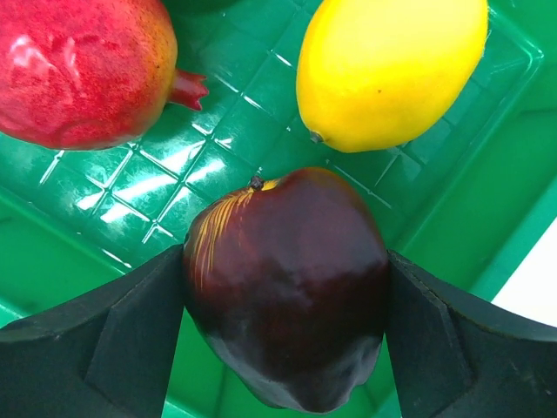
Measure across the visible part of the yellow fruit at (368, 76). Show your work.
True size ≈ 6.4 cm
Endpoints: (297, 76), (470, 76)
Apparent size = 470 - 297 = 173 px
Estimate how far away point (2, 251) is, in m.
0.151
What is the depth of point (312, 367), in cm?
11.2
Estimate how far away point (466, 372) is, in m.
0.070
